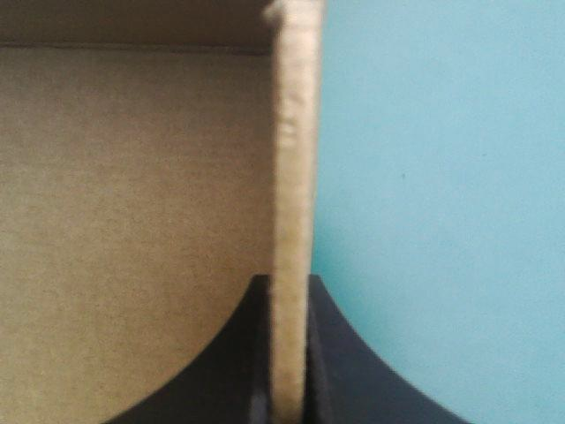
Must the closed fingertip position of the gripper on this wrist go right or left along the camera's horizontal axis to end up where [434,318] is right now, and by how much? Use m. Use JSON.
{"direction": "right", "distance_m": 0.114}

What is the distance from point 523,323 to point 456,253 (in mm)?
66

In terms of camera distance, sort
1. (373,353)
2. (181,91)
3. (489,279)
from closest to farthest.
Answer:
(373,353) < (181,91) < (489,279)

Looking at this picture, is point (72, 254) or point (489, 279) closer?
point (72, 254)

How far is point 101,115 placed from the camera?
0.169 metres

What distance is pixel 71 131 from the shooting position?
17.1 cm

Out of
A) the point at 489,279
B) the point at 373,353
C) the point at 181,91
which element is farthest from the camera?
the point at 489,279

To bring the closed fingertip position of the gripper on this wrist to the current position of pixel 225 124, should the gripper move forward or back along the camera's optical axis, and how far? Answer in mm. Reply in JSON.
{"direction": "forward", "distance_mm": 45}

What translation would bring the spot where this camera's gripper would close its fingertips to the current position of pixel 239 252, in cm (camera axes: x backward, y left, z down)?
(-5.2, 1.8, -0.8)

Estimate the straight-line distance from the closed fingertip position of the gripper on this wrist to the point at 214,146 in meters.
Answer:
0.074

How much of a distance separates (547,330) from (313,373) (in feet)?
1.030

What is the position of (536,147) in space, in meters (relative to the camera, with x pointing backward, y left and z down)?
(-0.342, -0.198, -0.034)

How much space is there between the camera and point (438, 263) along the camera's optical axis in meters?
0.338

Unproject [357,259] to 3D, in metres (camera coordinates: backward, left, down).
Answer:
(-0.347, -0.061, 0.054)

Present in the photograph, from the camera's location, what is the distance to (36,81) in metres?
0.169

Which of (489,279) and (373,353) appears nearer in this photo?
(373,353)

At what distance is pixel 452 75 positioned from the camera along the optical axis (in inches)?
14.18

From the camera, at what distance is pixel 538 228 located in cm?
33.2

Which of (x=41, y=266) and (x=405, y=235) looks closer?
(x=41, y=266)

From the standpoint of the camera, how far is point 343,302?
34.3 centimetres

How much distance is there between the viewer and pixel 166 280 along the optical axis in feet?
0.580

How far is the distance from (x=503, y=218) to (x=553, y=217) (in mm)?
36

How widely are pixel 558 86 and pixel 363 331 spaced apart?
0.810ft

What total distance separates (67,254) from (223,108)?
0.087m

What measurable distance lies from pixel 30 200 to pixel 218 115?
83 mm

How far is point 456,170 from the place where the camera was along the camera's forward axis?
0.347 meters

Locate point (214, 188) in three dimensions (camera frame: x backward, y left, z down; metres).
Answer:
(-0.172, 0.026, -0.001)
